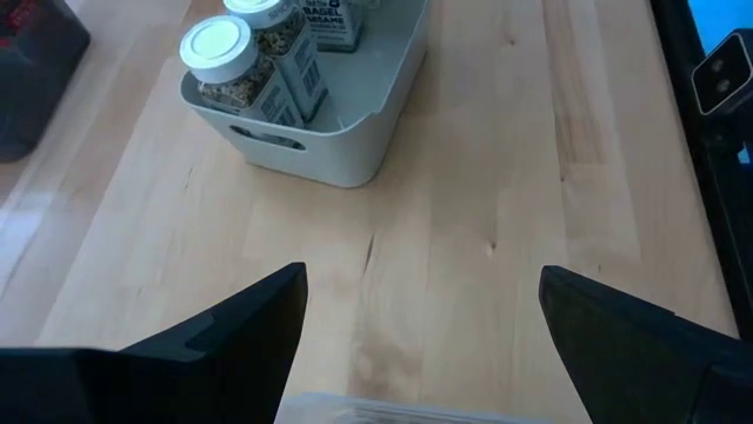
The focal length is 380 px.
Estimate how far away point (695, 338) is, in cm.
6.4
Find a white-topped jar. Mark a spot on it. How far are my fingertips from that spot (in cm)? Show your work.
Where the fingertips would meet: pixel (415, 282), depth ≈ 11.0 cm
White-topped jar: pixel (241, 87), depth ≈ 24.0 cm
Forward = object depth - fingertip depth = 24.0 - 11.0 = 13.0 cm
Right of the fingertips ≈ -9.7 cm
Down from the fingertips ≈ -10.0 cm
Straight-line distance = √(forward² + right² + down²) = √(13.0² + (-9.7)² + (-10.0)²) = 19.1 cm
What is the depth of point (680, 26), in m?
0.33
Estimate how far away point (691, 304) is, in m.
0.24
